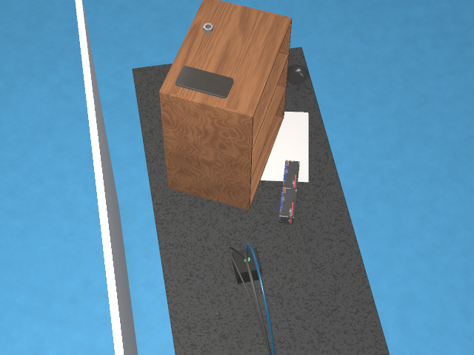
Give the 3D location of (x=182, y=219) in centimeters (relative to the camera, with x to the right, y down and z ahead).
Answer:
(-16.7, 12.8, 291.8)

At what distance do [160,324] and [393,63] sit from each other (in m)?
1.681

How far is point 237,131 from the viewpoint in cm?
262.0

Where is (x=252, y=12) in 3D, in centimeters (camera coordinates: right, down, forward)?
(4.4, -47.8, 275.9)

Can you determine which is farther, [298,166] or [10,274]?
[10,274]

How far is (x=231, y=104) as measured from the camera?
101.12 inches

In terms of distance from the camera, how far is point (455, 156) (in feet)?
13.562

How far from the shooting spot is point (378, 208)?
3979 millimetres

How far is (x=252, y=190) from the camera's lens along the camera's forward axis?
9.743 feet

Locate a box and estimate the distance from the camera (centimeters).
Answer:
(289, 192), 292.7 centimeters

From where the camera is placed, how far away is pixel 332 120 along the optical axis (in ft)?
13.908

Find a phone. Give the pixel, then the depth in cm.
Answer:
(204, 82), 260.0 cm

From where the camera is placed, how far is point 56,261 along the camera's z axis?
3.825 metres

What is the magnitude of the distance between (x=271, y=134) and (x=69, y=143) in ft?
4.442

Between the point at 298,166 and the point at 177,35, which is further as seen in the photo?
the point at 177,35

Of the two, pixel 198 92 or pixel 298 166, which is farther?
pixel 298 166

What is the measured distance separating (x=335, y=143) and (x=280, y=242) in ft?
4.501

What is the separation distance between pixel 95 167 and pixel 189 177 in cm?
42.6

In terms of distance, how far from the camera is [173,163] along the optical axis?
112.37 inches
